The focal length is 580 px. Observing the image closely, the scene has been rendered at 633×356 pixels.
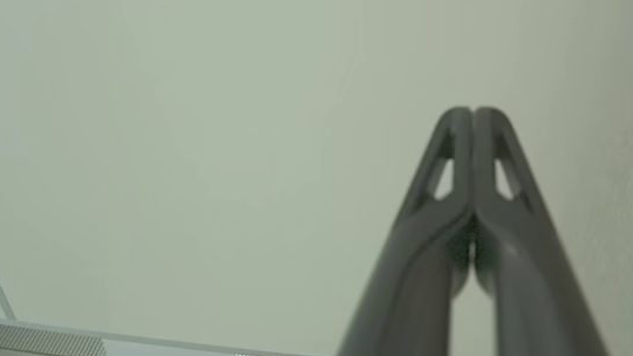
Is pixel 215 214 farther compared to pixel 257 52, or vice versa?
pixel 215 214

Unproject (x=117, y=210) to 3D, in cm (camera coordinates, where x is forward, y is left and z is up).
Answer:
(113.8, 33.1, -4.9)

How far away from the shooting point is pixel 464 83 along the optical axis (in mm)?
783

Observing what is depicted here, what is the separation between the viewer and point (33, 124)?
103.7cm

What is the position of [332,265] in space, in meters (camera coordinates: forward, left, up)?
(1.125, -0.033, -0.158)

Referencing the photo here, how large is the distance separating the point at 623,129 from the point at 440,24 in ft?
1.310

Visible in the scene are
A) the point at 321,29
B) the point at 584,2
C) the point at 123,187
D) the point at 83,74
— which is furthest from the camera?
the point at 123,187

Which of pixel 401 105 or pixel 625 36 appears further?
pixel 401 105

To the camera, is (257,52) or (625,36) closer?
(625,36)

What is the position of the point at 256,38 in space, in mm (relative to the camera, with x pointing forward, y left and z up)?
(819, 81, 193)

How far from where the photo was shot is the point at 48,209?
3.860 feet

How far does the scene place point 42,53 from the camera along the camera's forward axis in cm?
92.9

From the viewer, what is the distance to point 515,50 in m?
0.724

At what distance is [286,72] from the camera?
2.776ft

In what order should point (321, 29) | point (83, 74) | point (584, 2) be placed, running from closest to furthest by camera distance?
point (584, 2)
point (321, 29)
point (83, 74)

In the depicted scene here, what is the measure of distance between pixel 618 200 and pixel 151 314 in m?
1.157

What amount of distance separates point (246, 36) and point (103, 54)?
0.216m

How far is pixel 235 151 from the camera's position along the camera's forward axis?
0.979 m

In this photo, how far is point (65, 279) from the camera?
1.329m

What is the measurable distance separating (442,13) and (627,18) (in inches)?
9.51

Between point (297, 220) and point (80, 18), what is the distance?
1.485 feet

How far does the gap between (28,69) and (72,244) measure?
39.5 cm

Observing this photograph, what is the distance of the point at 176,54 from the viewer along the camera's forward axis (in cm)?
87.2
